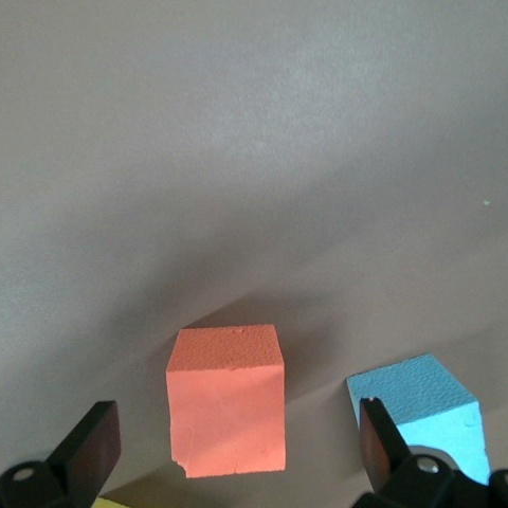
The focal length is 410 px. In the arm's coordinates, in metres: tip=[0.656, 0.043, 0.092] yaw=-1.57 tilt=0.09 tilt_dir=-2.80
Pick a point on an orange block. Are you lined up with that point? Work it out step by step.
Orange block: at (228, 402)
Where the gripper would land: (242, 351)
Offset right in the picture ≈ -0.007 m
Offset up in the picture ≈ -0.021 m
Picture right, in the arm's axes = (cos(yaw), sin(yaw)) = (cos(-1.57), sin(-1.57)) = (0.001, -1.000)
Picture up, in the arm's axes = (-sin(yaw), cos(yaw)) = (1.000, 0.001)
Move = offset right × picture right + offset up × picture up = -0.007 × (0.001, -1.000) + (-0.021) × (1.000, 0.001) = (-0.021, 0.007) m
New position = tip + move = (0.656, 0.043) + (-0.021, 0.007) = (0.635, 0.050) m
Distance to move = √((-0.021)² + 0.007²) = 0.022 m
Lined up (within 0.02 m)? 0.022 ≥ 0.02, so no
